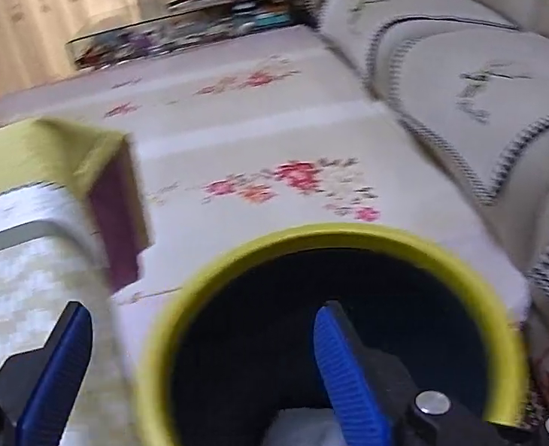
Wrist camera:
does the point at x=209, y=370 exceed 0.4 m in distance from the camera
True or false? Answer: false
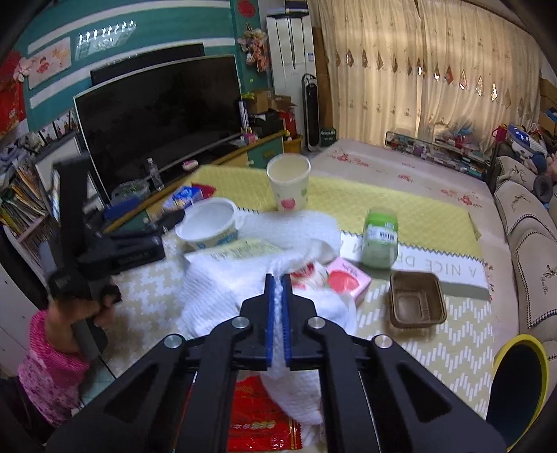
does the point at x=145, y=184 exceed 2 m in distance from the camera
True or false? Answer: false
